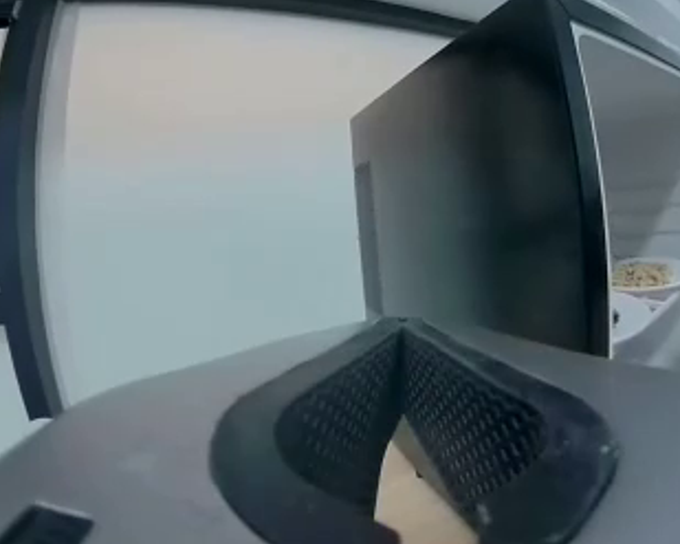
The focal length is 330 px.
Give the 3D distance separating the spot at (280, 150) and the spot at (520, 157). Answer in m. -> about 0.809 metres
How far is the spot at (166, 285) to the spot at (377, 5)? Answer in m. -> about 1.067 metres
What's the range from the camera to the spot at (280, 150)? Answer in m. -> about 0.884 metres
How far is the spot at (377, 5) from me, looking through this camera? Answer in m. -> about 0.851 metres
What's the camera depth reading for the spot at (546, 300)? Answer in m. -> about 0.180 metres
